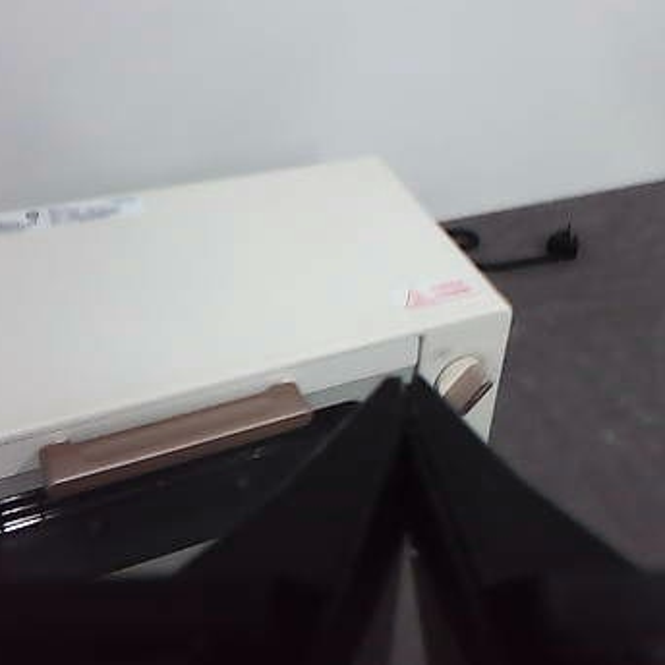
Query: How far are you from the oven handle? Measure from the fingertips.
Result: 35.1 cm
